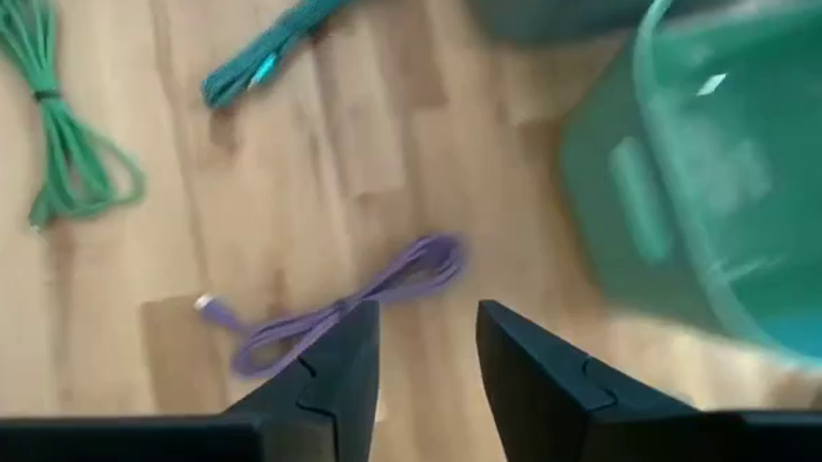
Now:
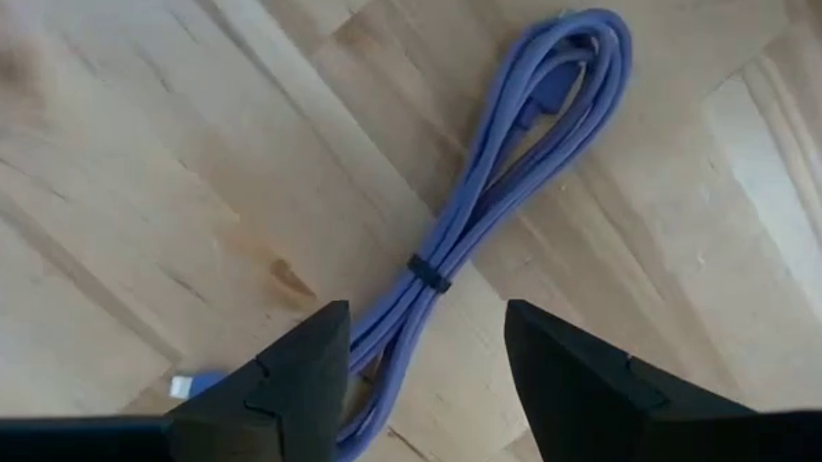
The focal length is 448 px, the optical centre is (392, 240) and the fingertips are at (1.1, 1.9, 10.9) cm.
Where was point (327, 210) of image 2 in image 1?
[316, 260]
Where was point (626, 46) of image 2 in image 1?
[465, 253]
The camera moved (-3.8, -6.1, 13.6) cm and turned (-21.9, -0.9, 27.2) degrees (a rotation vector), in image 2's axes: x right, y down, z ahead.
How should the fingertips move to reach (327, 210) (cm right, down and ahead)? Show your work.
In image 1: (316, 260)
Lens distortion: small
Without the rotation = (316, 260) rotated by (21.9, 0.9, -27.2) degrees = (297, 123)
Shift in y = 123 - 210 = -87 px
Pixels from centre = 123 - 240 = -117 px
Depth = (focal length · move down - pixels from centre · move ahead) / shift = (448 · (-6.1) - (-117) · 13.6) / (-87) = (-2732.8 - (-1591.2)) / (-87) = -1141.6 / (-87) = 13.1 cm
Right of the camera = (x - centre x) · depth / focal length = (327 - 392) · 13.1 / 448 = -1.9 cm
Down from the camera = (y - centre y) · depth / focal length = (210 - 240) · 13.1 / 448 = -0.9 cm
Offset = (right, down, depth) - fingertips = (-1.9, -0.9, 13.1) - (1.1, 1.9, 10.9) = (-3.0, -2.8, 2.2) cm
Between the fingers? no
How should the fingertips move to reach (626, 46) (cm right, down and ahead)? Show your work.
In image 1: (465, 253)
Lens distortion: small
Without the rotation = (465, 253) rotated by (21.9, 0.9, -27.2) degrees = (433, 40)
Shift in x = 433 - 626 = -193 px
Pixels from centre = 433 - 392 = 41 px
Depth = (focal length · move right - pixels from centre · move ahead) / shift = (448 · (-3.8) - 41 · 13.6) / (-193) = (-1702.4 - 557.6) / (-193) = -2260 / (-193) = 11.7 cm
Right of the camera = (x - centre x) · depth / focal length = (626 - 392) · 11.7 / 448 = 6.1 cm
Down from the camera = (y - centre y) · depth / focal length = (46 - 240) · 11.7 / 448 = -5.1 cm
Offset = (right, down, depth) - fingertips = (6.1, -5.1, 11.7) - (1.1, 1.9, 10.9) = (5.0, -7.0, 0.8) cm
Between the fingers? no
